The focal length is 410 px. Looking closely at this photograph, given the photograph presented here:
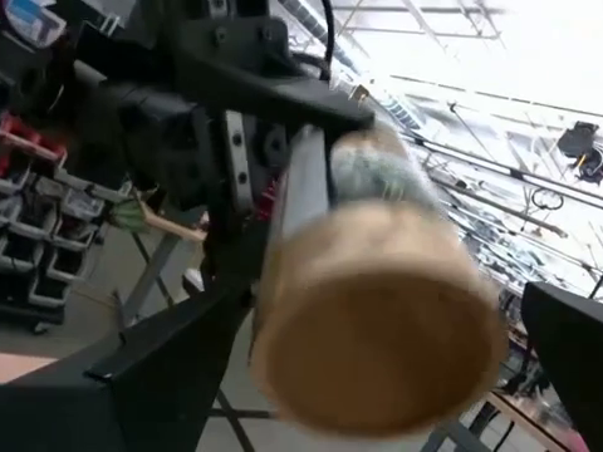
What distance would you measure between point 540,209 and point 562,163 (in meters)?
0.550

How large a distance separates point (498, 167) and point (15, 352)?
4.669 meters

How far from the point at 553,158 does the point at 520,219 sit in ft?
2.508

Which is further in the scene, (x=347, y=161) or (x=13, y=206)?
(x=13, y=206)

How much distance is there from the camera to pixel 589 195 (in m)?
4.151

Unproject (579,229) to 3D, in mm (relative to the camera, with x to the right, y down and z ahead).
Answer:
(3093, 34, 4212)

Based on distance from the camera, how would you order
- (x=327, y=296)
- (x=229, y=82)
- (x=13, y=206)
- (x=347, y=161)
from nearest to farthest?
(x=327, y=296), (x=347, y=161), (x=229, y=82), (x=13, y=206)

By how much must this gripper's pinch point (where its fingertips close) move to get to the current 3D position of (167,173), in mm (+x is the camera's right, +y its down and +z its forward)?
(-89, -46, 108)

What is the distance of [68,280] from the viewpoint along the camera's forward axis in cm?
215.2

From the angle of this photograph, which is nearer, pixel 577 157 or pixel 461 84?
pixel 577 157

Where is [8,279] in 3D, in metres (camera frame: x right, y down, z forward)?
(-1.355, 0.249, 2.006)

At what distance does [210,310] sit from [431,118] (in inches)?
214.90

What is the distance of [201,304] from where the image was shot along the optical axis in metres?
0.091

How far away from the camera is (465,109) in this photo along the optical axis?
15.815ft

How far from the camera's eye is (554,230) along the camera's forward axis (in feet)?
14.187

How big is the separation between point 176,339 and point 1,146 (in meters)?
2.196

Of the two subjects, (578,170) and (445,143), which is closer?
(578,170)

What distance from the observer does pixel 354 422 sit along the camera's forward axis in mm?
97

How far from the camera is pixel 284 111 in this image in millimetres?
162

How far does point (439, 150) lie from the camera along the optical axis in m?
4.982

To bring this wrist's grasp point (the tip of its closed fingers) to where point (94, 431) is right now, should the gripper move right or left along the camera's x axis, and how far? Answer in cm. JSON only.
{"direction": "left", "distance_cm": 4.9}

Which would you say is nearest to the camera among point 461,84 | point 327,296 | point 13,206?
point 327,296

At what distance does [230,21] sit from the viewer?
18.8 centimetres

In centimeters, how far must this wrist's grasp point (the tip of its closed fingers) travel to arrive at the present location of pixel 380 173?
3.4

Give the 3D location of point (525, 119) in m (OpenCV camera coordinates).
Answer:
(2.582, -1.223, 4.434)

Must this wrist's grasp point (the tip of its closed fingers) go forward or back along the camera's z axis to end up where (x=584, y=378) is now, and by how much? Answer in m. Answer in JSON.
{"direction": "back", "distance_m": 0.030}

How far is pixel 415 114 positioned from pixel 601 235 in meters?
2.575
